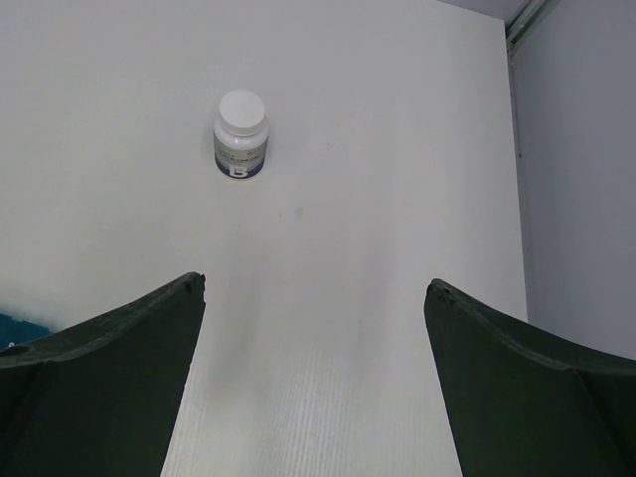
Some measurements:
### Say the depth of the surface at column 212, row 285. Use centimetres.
about 35.7 cm

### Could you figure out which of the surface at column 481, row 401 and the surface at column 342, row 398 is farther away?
the surface at column 342, row 398

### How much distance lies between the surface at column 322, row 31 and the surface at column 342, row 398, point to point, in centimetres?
about 43.2 cm

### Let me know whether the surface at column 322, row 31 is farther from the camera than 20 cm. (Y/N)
Y

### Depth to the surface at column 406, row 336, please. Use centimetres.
about 38.2 cm

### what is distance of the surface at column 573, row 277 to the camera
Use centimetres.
about 42.1 cm

